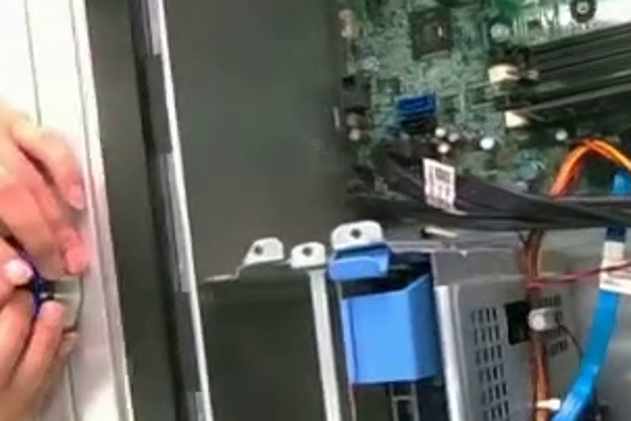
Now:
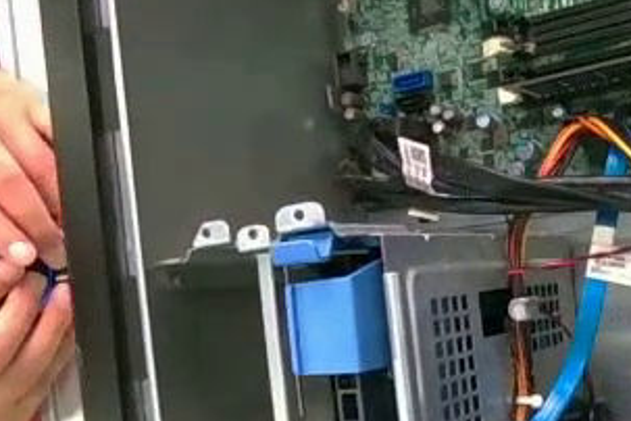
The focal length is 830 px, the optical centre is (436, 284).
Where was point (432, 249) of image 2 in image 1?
[468, 264]
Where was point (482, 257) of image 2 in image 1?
[504, 271]
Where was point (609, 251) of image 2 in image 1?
[619, 264]
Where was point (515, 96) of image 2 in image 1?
[521, 120]
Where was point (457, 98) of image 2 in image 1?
[459, 121]
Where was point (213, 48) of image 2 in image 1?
[242, 73]
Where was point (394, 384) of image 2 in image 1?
[445, 390]
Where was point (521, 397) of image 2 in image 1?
[541, 401]
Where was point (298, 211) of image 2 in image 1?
[355, 230]
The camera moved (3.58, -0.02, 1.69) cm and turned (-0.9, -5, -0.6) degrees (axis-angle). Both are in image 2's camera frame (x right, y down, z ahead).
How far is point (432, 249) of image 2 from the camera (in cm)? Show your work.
Same point in image 1: (468, 264)
Lens distortion: small
With the camera's turn undone = (468, 264) rotated by (0.9, 5, 0.6) degrees = (541, 251)
Parallax in x = 541 - 432 = 109 px
Pixels from centre = 541 - 436 = 105 px
Depth = (focal length · move right - pixels from centre · move ahead) / parallax = (830 · 3.58 - 105 · 1.69) / 109 = (2971.4 - 177.45) / 109 = 2793.95 / 109 = 25.6 cm
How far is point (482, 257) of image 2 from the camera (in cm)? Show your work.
Same point in image 1: (504, 271)
Lens distortion: small
With the camera's turn undone = (504, 271) rotated by (0.9, 5, 0.6) degrees = (578, 259)
Parallax in x = 578 - 482 = 96 px
Pixels from centre = 578 - 436 = 142 px
Depth = (focal length · move right - pixels from centre · move ahead) / parallax = (830 · 3.58 - 142 · 1.69) / 96 = (2971.4 - 239.98) / 96 = 2731.42 / 96 = 28.5 cm
